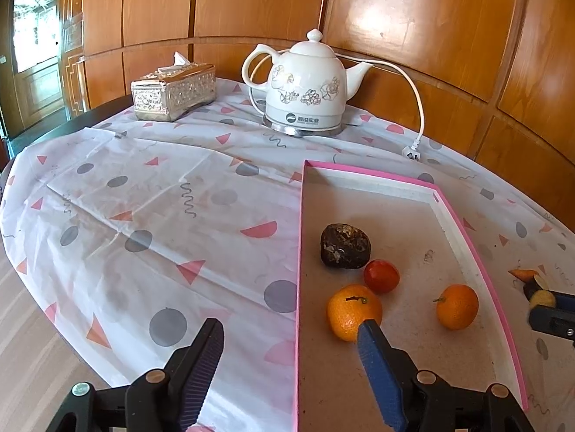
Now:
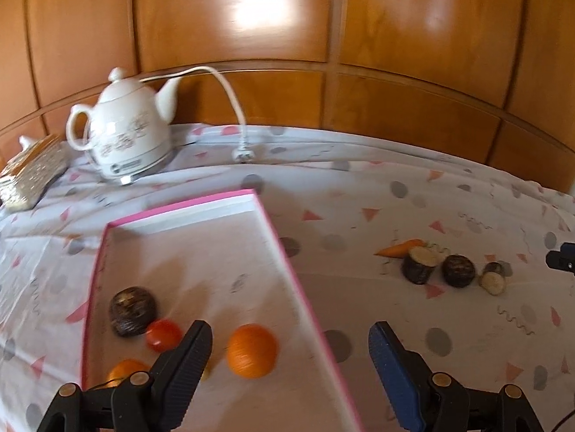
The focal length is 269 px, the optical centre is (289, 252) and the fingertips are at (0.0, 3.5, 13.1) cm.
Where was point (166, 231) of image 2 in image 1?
[357, 191]
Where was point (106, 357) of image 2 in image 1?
[306, 281]
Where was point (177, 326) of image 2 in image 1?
[397, 272]
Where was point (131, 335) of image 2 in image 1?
[341, 266]
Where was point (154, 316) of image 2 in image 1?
[368, 256]
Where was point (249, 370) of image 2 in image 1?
[454, 322]
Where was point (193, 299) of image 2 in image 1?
[394, 255]
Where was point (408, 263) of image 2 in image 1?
[527, 286]
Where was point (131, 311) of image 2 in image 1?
[353, 244]
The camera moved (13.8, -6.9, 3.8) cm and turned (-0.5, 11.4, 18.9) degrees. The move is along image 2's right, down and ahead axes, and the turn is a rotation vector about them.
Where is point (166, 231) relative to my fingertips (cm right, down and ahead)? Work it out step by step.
In image 1: (357, 191)
Lens distortion: too large to triangulate
Depth ≈ 29.7 cm
Right of the camera ≈ -14.6 cm
Down from the camera ≈ -2.4 cm
From the fingertips = (right, down, depth) - fingertips = (-14.6, -2.4, 29.7) - (0.0, 3.5, 13.1) = (-14.6, -5.9, 16.6) cm
Would closing now pinch that exact spot? no
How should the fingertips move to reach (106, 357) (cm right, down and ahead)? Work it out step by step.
In image 1: (306, 281)
Lens distortion: too large to triangulate
Depth ≈ 18.3 cm
Right of the camera ≈ -16.2 cm
Down from the camera ≈ 9.3 cm
From the fingertips = (right, down, depth) - fingertips = (-16.2, 9.3, 18.3) - (0.0, 3.5, 13.1) = (-16.2, 5.8, 5.2) cm
Would closing now pinch that exact spot? no
